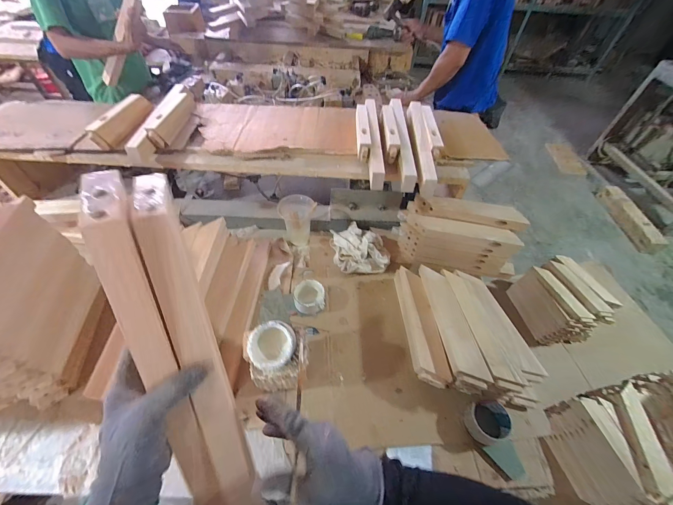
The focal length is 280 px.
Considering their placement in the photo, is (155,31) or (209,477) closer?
(209,477)

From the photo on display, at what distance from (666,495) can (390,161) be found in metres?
1.193

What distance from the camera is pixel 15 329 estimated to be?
529mm

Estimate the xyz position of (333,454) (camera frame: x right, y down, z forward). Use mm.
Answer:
(-3, 212, 297)

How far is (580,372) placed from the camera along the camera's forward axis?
4.281 feet

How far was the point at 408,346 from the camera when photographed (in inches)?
27.78

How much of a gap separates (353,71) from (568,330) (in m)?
1.573

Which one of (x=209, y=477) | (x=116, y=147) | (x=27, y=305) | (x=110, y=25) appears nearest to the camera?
(x=209, y=477)

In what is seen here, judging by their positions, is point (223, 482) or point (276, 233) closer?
point (223, 482)

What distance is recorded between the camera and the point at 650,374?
1.181m

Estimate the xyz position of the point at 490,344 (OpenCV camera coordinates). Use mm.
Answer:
(340, 203, 626)

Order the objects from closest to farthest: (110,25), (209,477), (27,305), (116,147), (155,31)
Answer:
(209,477)
(27,305)
(116,147)
(110,25)
(155,31)

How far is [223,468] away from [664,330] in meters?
2.169

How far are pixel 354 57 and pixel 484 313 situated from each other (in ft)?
5.211

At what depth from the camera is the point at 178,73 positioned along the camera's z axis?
1.491 metres

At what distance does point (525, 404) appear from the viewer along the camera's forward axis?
641 millimetres

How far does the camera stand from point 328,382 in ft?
2.155

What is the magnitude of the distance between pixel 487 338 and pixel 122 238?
68.3 cm

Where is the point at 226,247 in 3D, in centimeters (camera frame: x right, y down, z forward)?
(-31.1, -1.3, 80.0)

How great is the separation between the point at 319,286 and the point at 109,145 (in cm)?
68.5

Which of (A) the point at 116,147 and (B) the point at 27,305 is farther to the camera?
(A) the point at 116,147

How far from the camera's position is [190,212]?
0.932 m

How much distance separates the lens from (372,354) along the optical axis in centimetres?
71.0
